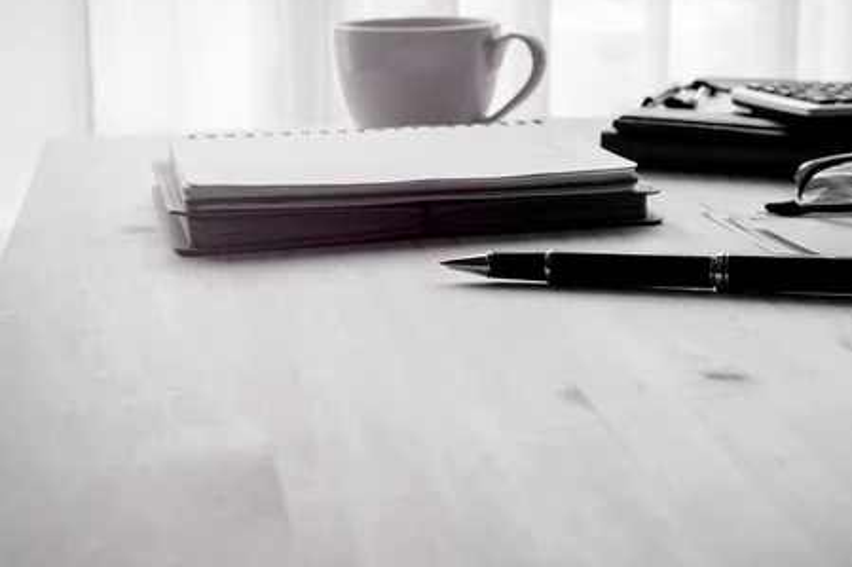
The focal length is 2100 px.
- What's the real length of the spiral notebook, longest dimension?
- approximately 18.8 centimetres
- How far back from the lens is the black pen?
- approximately 71.0 centimetres
